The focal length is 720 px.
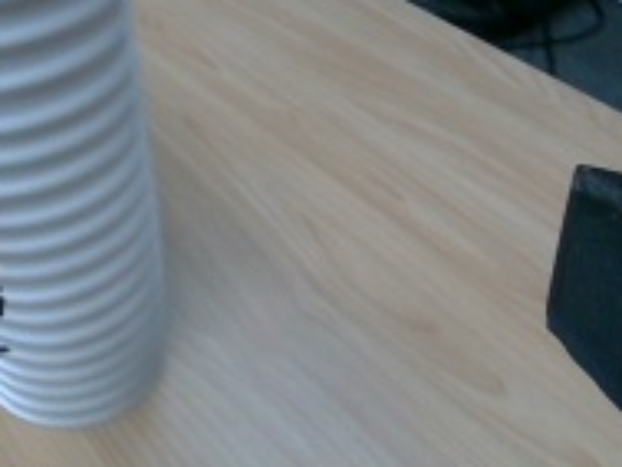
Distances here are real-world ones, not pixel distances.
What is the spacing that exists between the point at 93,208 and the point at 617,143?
1.276 ft

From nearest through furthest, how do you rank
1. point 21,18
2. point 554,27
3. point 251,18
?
point 21,18, point 251,18, point 554,27

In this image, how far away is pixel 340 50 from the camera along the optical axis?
560 mm

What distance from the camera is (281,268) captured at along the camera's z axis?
396mm

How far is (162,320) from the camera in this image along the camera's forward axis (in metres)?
0.330

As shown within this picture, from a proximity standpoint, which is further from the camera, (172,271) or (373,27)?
(373,27)

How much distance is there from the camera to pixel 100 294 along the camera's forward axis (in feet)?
0.882

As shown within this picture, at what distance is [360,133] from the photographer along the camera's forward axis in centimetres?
48.8

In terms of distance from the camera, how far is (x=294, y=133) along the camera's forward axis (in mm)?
480

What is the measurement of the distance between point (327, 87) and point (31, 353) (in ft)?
1.034

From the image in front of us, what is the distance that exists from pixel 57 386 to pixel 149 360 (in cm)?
4.3

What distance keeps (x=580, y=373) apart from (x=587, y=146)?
7.42 inches

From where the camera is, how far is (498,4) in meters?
1.686

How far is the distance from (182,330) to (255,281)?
1.97 inches

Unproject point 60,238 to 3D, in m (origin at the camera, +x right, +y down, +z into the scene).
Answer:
(-0.087, 0.002, 0.239)

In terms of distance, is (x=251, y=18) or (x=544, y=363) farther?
(x=251, y=18)

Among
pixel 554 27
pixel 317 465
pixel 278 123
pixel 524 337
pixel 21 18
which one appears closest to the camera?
pixel 21 18

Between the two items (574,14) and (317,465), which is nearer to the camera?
(317,465)

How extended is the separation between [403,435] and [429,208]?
15.2 centimetres

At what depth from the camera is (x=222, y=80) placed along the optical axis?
51.6cm

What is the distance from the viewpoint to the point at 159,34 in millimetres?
554

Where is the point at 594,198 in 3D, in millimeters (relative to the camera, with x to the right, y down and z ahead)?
(33, -4, 90)

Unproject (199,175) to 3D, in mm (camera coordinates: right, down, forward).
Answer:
(-70, -36, 441)
